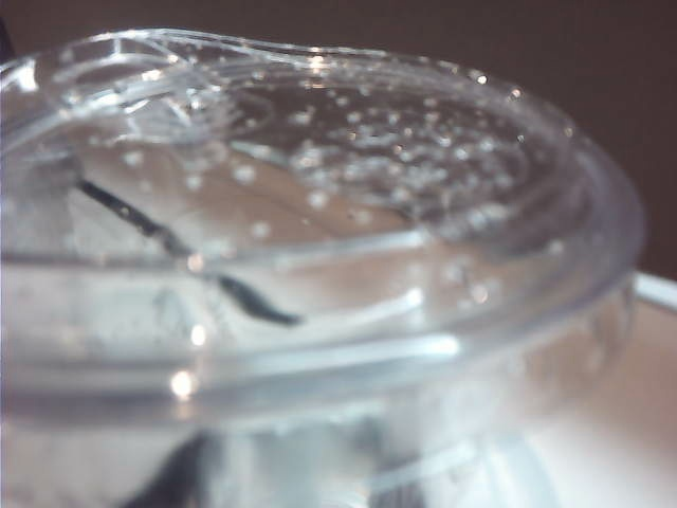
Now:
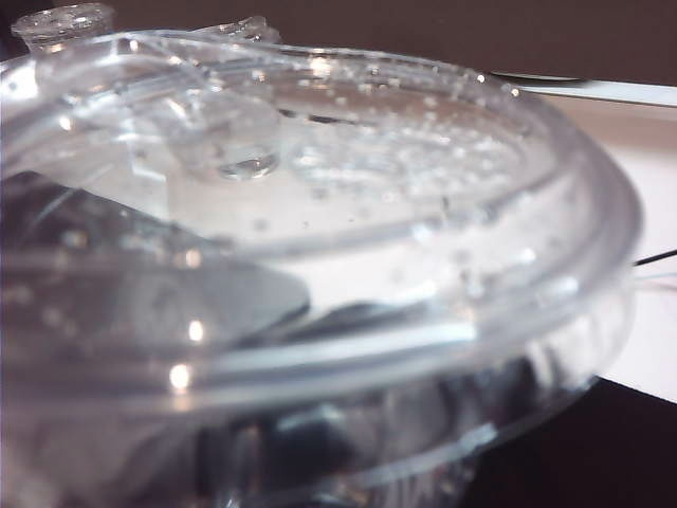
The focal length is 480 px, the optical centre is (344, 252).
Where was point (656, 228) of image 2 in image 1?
out of view
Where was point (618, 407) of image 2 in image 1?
out of view
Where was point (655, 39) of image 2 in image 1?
out of view
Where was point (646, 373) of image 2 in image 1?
out of view
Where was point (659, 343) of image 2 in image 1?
out of view
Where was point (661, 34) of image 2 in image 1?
out of view
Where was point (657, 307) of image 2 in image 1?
out of view
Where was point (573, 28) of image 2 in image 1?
out of view
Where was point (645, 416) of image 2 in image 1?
out of view
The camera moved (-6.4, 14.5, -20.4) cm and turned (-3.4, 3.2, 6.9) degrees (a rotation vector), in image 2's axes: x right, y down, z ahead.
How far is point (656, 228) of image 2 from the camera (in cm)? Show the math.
In image 1: out of view, so can't triangulate
Estimated depth ≈ 29.8 cm
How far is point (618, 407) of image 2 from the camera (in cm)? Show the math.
In image 1: out of view, so can't triangulate
Estimated depth ≈ 19.8 cm
